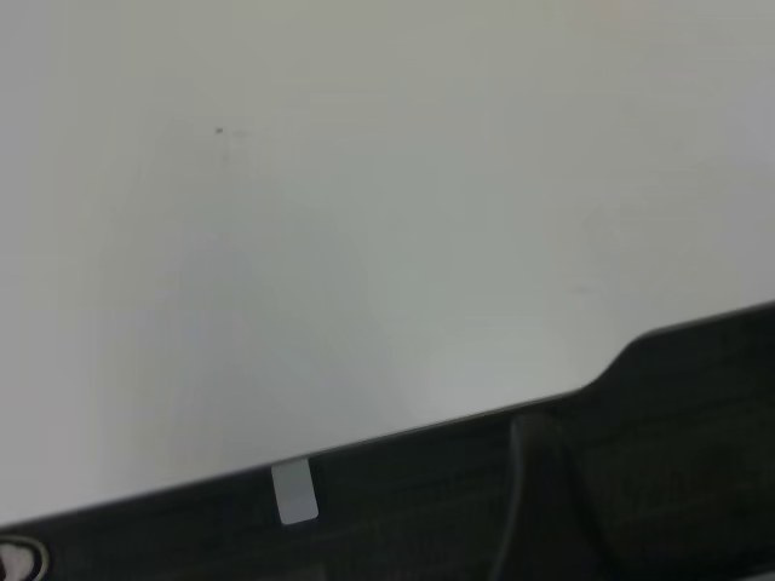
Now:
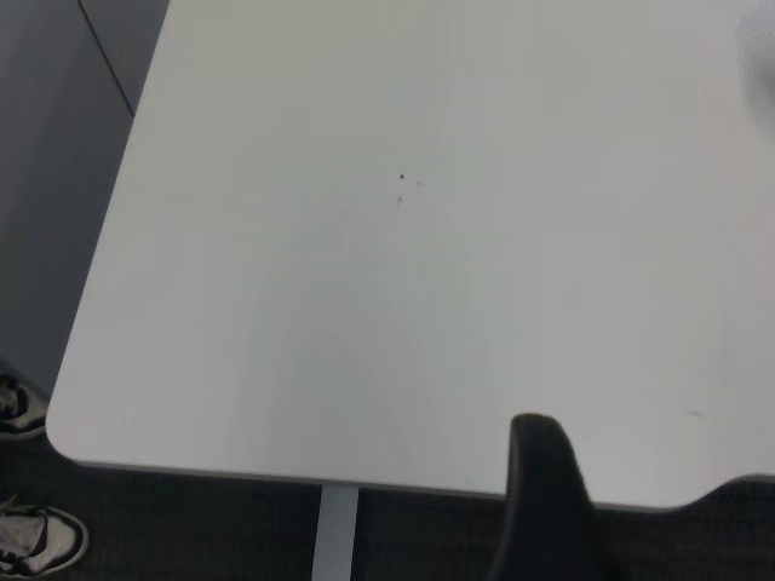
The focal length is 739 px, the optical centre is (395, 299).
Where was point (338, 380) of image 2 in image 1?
[223, 368]
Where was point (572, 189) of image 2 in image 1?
[403, 94]
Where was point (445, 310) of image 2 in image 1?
[311, 261]
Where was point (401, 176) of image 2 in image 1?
[223, 129]
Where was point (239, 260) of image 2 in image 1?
[75, 273]
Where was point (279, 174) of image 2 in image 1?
[88, 164]
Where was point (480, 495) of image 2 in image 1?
[398, 436]
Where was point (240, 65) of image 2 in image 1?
[5, 52]
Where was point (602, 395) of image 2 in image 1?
[487, 299]
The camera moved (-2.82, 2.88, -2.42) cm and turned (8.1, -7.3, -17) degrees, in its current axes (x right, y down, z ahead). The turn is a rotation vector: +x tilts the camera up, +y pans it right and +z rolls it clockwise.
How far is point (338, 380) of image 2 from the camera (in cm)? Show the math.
Match in image 1: (223, 368)
Lens distortion: small
Corrected for the turn = (223, 368) rotated by (-8.1, 7.3, 17) degrees = (289, 431)
Disparity in y = 431 - 380 = 51 px
Pixels from centre = 431 - 299 = 132 px
Depth = (focal length * move down - pixels from centre * move ahead) / disparity = (739 * 2.88 - 132 * (-2.42)) / 51 = (2128.32 - (-319.44)) / 51 = 2447.76 / 51 = 48.0 cm
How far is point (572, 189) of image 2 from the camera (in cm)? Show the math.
Match in image 1: (403, 94)
Lens distortion: small
Corrected for the turn = (403, 94) rotated by (-8.1, 7.3, 17) degrees = (539, 224)
Disparity in y = 224 - 189 = 35 px
Pixels from centre = 224 - 299 = -75 px
Depth = (focal length * move down - pixels from centre * move ahead) / disparity = (739 * 2.88 - (-75) * (-2.42)) / 35 = (2128.32 - 181.5) / 35 = 1946.82 / 35 = 55.6 cm
